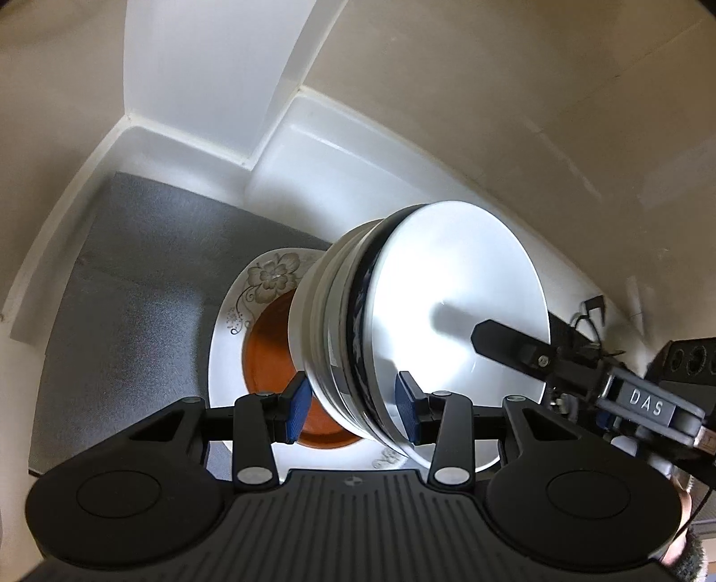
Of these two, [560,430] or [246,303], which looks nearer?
[560,430]

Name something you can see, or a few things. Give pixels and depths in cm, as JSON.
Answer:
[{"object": "white floral plate", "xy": [268, 277], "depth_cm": 30.0}, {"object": "orange plate", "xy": [268, 349], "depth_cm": 29.0}, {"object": "grey shelf liner", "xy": [147, 277], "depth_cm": 26.5}]

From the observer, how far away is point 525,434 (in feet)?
0.231

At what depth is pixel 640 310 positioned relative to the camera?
0.619m

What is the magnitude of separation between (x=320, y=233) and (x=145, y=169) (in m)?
0.209

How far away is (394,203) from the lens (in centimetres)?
43.8

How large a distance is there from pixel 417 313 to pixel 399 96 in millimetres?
302

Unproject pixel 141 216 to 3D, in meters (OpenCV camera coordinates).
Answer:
(-0.207, -0.081, 0.270)

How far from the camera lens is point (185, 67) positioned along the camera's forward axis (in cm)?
19.6

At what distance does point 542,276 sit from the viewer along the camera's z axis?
56.6 centimetres

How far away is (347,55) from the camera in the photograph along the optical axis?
0.994ft

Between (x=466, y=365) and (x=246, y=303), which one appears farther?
(x=246, y=303)

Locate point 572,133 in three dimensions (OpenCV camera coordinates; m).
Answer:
(0.270, -0.208, 0.314)

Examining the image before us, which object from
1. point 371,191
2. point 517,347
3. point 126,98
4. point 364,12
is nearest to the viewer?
point 517,347

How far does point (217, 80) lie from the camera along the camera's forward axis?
21.0 cm

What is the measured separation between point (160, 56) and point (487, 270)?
29.2 cm

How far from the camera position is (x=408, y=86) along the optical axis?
328 millimetres

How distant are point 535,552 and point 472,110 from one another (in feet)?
1.365
